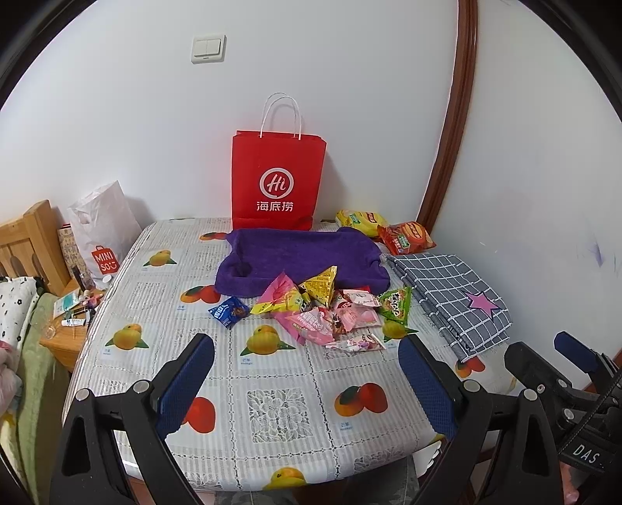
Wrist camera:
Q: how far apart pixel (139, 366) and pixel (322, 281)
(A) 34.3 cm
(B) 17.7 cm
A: A
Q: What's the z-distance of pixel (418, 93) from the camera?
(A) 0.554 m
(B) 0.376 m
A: A
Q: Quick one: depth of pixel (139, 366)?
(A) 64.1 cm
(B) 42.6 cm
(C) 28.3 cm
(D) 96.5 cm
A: C
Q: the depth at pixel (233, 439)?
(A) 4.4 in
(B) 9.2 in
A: B
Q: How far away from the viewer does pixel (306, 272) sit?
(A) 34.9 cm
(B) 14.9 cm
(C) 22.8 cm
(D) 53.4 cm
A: D
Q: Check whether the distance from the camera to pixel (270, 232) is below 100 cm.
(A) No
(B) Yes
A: B
